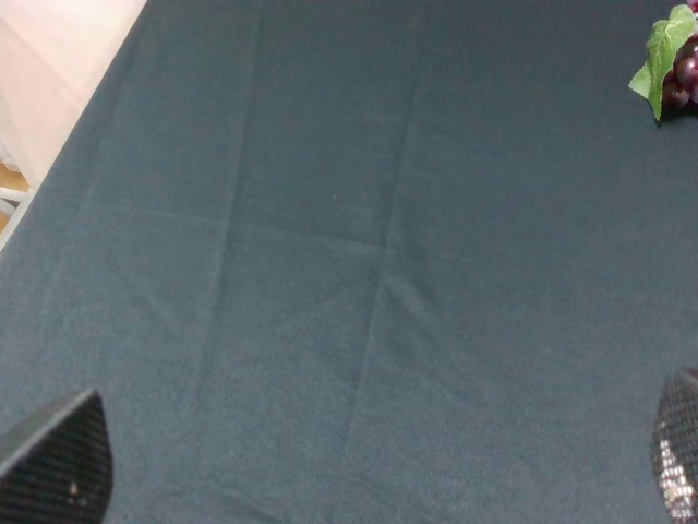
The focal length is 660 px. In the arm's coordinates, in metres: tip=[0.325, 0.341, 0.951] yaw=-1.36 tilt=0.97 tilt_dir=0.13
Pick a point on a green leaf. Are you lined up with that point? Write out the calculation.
Green leaf: pixel (665, 45)
Going straight down, the gripper lands: below the image
Gap right in the image ≈ 0.235 m
Gap up in the image ≈ 0.332 m
Image right, in the arm's axes = (cos(yaw), sin(yaw)) = (cos(-1.36), sin(-1.36)) = (0.209, -0.978)
Image up, in the arm's axes = (-sin(yaw), cos(yaw)) = (0.978, 0.209)
Move = gap right * image right + gap up * image up = 0.235 * (0.209, -0.978) + 0.332 * (0.978, 0.209) = (0.374, -0.160) m
Target = tip + move = (0.325, 0.341) + (0.374, -0.160) = (0.699, 0.181) m
Length of the move = sqrt(0.374^2 + (-0.160)^2) = 0.407 m
Lined up (within 0.02 m)? 0.407 >= 0.02, so no
